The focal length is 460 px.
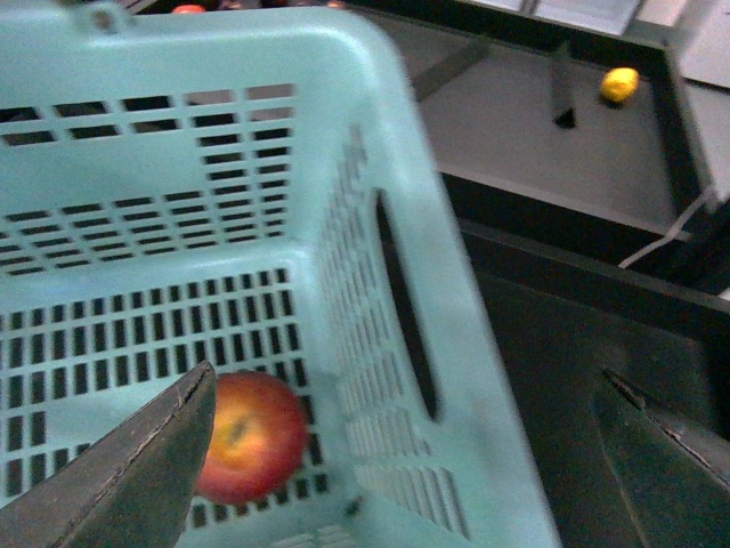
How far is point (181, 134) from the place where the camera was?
240 millimetres

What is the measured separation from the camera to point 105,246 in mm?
314

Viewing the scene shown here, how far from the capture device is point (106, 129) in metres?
0.234

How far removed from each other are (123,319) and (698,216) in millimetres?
777

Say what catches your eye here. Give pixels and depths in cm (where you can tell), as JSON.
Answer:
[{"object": "small yellow fruit", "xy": [618, 83], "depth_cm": 97.8}, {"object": "dark tray", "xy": [525, 127]}]

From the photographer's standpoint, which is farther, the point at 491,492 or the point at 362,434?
the point at 362,434

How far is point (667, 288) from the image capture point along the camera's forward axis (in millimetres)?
623

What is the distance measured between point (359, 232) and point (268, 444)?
0.449ft

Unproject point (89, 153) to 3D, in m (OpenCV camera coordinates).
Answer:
(-0.144, -0.066, 0.235)

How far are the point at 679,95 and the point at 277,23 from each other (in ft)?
3.401

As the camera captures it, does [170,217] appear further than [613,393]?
Yes

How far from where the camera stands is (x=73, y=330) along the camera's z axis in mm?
330

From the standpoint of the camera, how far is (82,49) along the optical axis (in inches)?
7.48

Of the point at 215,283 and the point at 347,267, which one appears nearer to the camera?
the point at 347,267

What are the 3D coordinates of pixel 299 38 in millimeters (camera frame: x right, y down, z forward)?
(-31, -113, 211)

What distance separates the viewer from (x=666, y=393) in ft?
1.945

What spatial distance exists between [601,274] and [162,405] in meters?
0.655

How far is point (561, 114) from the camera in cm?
93.2
